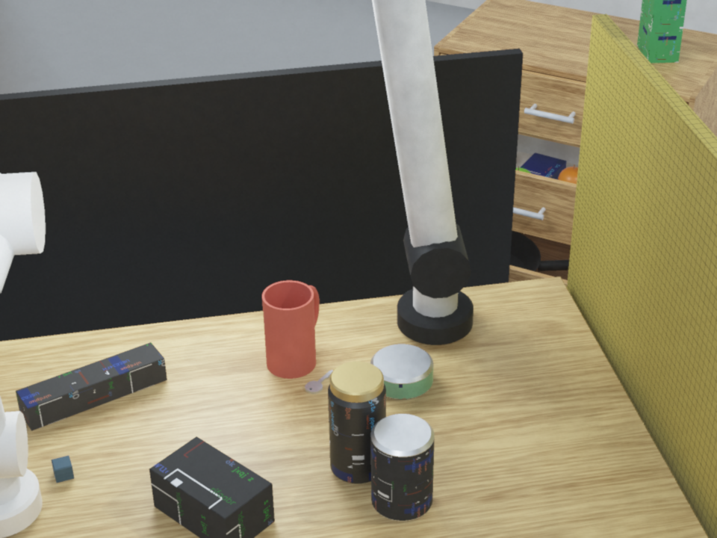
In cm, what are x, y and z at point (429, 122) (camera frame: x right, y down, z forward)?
(9.1, -18.7, 165.1)

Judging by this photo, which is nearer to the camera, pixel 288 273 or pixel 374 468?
pixel 374 468

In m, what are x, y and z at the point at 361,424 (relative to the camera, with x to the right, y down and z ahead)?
(0.004, 0.183, 1.527)

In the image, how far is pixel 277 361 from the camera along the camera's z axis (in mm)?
1750

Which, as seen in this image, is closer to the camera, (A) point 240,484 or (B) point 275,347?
(A) point 240,484

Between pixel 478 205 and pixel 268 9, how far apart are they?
2742 millimetres

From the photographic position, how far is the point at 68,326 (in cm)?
218.6

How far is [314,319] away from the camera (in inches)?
71.15

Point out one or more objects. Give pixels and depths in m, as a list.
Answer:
- cube (63,468): 1.585 m
- box (91,385): 1.695 m

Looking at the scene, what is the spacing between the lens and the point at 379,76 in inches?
80.23

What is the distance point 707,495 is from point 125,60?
10.688 feet

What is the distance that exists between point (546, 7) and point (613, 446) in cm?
142.3

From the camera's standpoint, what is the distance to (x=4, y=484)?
1.503m

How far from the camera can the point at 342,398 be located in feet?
4.971

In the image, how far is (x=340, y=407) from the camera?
152.0 cm

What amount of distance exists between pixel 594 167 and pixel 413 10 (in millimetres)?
394

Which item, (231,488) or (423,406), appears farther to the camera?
(423,406)

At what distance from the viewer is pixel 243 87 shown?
2006mm
